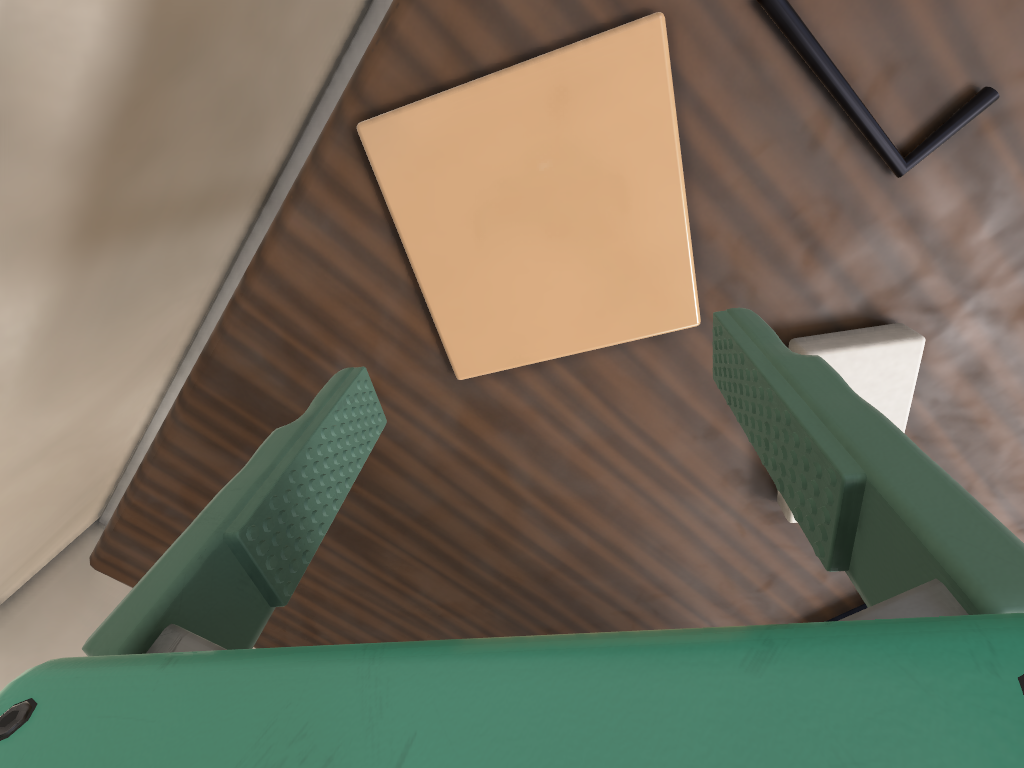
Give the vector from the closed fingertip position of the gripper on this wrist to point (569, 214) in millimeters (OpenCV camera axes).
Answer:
(23, -84, 98)

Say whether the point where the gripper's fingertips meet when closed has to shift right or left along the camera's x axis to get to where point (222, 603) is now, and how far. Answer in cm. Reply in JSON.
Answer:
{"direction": "left", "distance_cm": 6.1}

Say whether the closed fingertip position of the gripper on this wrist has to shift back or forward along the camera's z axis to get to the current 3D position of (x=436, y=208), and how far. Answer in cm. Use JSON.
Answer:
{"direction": "forward", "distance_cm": 10.2}

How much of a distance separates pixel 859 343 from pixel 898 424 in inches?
2.41

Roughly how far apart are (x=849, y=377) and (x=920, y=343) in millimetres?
36

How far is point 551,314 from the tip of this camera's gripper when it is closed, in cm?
13.2

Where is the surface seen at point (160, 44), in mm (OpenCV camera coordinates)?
(-338, -327, 455)

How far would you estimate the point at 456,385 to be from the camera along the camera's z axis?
311 mm

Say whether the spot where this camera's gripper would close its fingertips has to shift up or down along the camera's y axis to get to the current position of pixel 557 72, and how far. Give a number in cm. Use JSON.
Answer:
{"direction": "up", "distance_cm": 13.8}

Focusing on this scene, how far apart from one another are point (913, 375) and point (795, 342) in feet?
0.201

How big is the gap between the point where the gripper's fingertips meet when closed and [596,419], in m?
0.178

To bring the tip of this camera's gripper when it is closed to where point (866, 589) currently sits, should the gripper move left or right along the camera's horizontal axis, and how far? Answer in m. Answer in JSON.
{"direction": "right", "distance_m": 0.050}

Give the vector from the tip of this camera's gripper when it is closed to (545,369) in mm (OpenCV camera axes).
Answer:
(14, -6, 153)

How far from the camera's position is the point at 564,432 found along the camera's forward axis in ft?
1.057

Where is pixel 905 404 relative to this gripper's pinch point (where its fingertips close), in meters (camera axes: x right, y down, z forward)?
(0.215, 0.015, 0.121)

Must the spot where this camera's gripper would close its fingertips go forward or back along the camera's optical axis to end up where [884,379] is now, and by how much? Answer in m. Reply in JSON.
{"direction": "forward", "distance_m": 0.114}

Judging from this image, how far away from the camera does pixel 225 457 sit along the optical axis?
1.180ft

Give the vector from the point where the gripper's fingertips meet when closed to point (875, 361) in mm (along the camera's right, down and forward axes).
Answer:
(189, -9, 109)

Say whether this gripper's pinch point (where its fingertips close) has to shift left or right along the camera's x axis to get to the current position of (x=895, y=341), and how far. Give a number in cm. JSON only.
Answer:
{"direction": "right", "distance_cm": 19.6}

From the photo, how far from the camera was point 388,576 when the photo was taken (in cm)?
41.3
